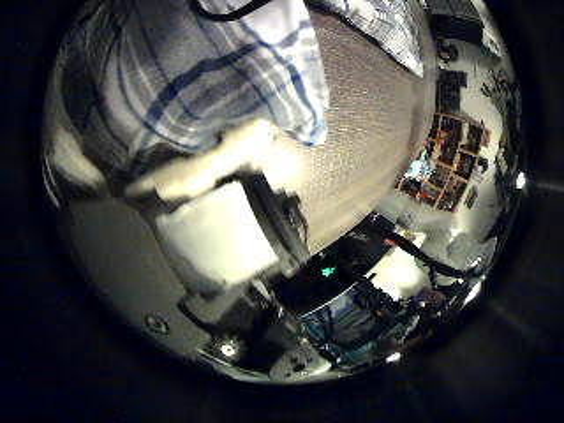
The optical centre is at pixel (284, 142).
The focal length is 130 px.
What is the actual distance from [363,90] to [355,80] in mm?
15

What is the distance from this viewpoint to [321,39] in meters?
0.067

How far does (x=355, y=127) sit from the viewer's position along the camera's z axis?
101 millimetres

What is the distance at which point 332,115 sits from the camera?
0.086 m

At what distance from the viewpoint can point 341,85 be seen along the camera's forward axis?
3.25 inches

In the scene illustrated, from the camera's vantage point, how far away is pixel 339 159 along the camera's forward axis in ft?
0.336

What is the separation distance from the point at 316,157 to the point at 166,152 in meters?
0.087

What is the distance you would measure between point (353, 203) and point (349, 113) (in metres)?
0.114

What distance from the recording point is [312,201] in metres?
0.103

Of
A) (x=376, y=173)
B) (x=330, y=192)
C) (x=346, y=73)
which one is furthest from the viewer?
(x=376, y=173)

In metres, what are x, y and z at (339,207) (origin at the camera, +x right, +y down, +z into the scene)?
(0.059, 0.069, 0.128)

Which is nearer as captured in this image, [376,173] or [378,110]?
[378,110]

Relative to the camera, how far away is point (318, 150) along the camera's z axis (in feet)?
0.290

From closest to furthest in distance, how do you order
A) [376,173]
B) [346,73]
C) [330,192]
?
[346,73], [330,192], [376,173]

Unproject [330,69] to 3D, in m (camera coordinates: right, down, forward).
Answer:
(0.029, -0.046, 0.075)

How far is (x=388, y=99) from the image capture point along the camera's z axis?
0.120 meters

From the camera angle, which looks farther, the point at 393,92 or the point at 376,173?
the point at 376,173

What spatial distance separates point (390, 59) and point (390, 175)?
0.604 ft

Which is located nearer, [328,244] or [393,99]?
[393,99]

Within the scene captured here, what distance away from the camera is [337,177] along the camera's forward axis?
0.356 ft

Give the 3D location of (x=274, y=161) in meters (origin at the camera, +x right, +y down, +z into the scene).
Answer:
(-0.006, 0.011, 0.075)

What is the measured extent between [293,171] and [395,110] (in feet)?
0.517

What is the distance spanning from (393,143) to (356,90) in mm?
128
